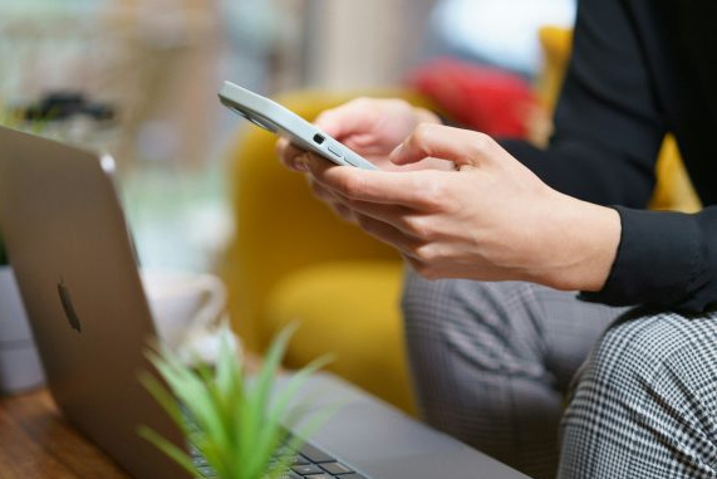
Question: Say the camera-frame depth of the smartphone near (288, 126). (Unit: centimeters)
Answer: It's 95.5cm away.

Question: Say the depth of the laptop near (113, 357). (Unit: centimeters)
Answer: It's 96.4cm away.

